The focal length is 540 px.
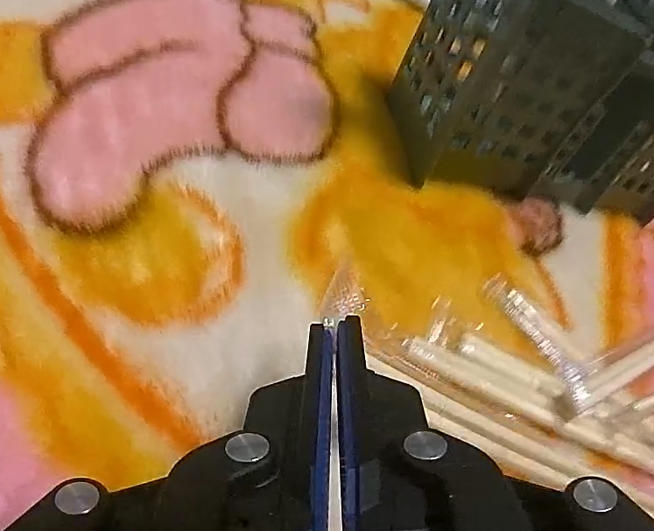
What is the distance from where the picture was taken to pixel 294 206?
200 mm

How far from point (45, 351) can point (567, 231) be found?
0.775 ft

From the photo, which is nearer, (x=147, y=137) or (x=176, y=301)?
(x=176, y=301)

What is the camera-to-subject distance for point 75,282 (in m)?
0.153

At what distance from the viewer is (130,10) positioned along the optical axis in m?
0.234

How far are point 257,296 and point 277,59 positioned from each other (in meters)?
0.134

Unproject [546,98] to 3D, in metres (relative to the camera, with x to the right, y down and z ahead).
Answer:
(0.091, -0.067, 0.201)

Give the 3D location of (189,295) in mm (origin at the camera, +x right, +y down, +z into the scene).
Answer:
(-43, 10, 165)

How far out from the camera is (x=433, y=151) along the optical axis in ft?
0.722

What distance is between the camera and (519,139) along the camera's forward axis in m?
0.222

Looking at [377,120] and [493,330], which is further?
[377,120]

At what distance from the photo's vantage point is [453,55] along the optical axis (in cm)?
20.8

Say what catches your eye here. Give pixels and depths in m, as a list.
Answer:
- dark green slotted utensil holder [554, 70]: 0.189 m

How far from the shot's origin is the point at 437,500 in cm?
7.2

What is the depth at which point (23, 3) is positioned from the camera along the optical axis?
21.1 cm

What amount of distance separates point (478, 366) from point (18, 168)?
0.176 m

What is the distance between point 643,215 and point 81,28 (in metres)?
0.326

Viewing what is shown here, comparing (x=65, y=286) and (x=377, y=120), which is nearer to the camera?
(x=65, y=286)
